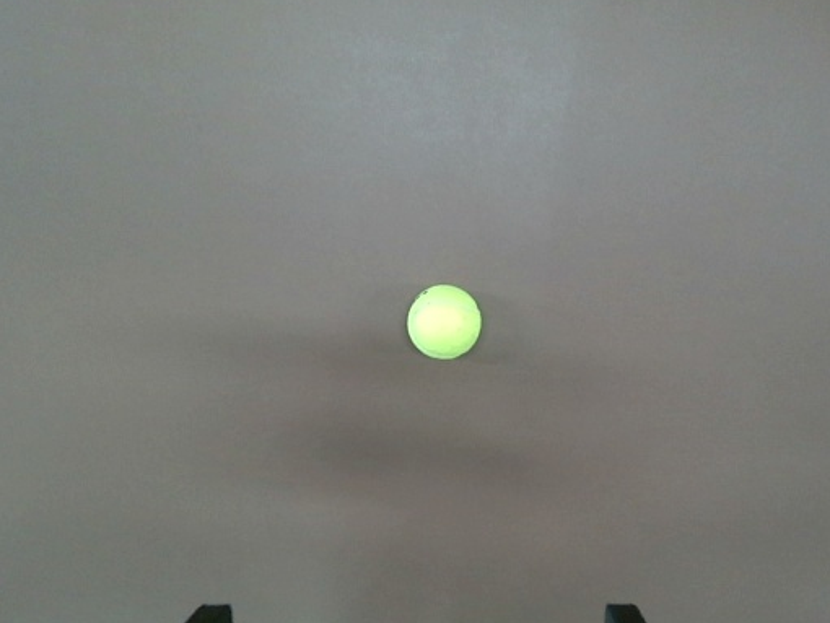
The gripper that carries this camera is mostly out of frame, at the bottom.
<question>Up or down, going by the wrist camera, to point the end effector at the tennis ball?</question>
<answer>Up, as the camera sees it.</answer>
